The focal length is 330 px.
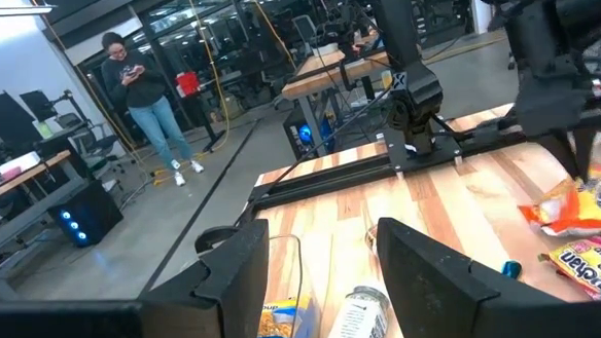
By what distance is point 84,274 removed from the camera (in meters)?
2.73

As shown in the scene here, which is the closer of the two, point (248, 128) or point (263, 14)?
point (263, 14)

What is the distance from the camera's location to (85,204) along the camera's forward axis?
3205mm

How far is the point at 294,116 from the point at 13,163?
8.825ft

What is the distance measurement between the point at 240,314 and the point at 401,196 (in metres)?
0.55

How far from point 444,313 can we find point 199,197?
11.085 ft

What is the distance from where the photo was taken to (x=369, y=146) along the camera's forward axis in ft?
2.68

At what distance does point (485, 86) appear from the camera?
10.124 ft

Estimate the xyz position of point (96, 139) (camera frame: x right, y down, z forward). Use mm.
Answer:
(-2820, -410, 4546)

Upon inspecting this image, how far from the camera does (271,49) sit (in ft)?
14.95

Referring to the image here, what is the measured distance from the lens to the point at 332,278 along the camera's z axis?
0.47 metres

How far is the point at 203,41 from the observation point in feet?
14.92

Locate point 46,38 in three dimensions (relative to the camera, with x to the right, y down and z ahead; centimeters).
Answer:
(-339.8, -174.9, 441.6)

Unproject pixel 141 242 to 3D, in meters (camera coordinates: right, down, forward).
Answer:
(-1.392, 0.649, 2.875)

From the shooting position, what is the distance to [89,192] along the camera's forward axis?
327.8cm

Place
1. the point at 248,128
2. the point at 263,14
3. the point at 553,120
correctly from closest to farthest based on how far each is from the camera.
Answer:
the point at 553,120, the point at 263,14, the point at 248,128

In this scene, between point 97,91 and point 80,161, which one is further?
point 97,91

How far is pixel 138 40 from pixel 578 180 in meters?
5.21

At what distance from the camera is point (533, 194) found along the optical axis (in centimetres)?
47.7

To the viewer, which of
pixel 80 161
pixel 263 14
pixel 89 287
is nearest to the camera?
pixel 89 287

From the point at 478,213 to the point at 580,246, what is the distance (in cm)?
14.9

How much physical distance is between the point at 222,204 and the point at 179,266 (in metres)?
0.74
